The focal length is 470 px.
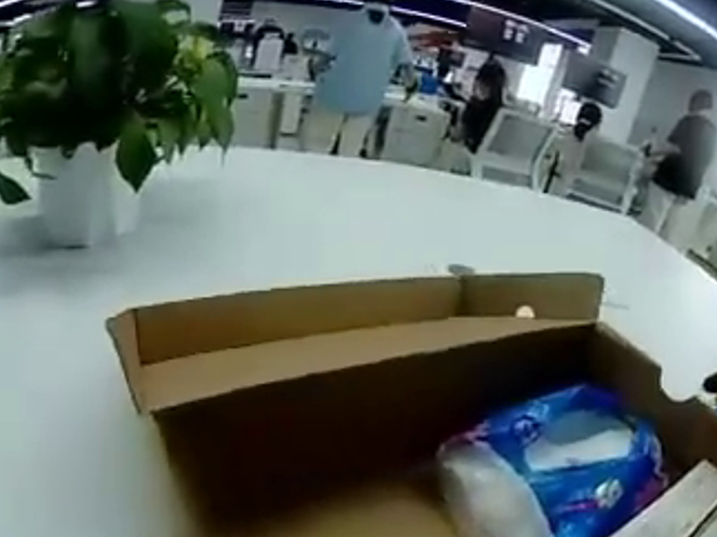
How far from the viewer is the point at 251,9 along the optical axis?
5.48 metres

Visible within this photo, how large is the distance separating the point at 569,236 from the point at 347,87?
6.884 feet

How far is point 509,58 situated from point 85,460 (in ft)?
10.77

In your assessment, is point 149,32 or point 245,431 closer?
point 245,431

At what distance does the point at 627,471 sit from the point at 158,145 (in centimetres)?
49.9

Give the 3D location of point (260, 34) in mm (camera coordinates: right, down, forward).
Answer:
(-1218, -2651, 4755)

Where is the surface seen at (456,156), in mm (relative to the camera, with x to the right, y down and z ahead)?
(573, -706, 2811)

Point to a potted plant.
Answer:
(105, 96)

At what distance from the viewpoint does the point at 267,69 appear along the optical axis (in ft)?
15.88

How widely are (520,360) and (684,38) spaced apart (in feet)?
18.83

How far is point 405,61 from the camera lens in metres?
2.61

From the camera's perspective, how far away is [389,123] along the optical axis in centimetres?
294.6

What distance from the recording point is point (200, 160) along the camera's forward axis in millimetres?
899

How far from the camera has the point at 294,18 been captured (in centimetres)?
559.0

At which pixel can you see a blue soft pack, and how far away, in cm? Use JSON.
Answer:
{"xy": [556, 473], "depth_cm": 21.0}

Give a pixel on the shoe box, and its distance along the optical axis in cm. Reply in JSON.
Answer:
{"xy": [320, 427], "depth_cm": 22.1}

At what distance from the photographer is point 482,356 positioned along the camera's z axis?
0.25m

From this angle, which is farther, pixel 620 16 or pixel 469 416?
pixel 620 16

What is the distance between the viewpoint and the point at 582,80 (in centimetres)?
301.8

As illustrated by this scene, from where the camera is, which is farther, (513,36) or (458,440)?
(513,36)
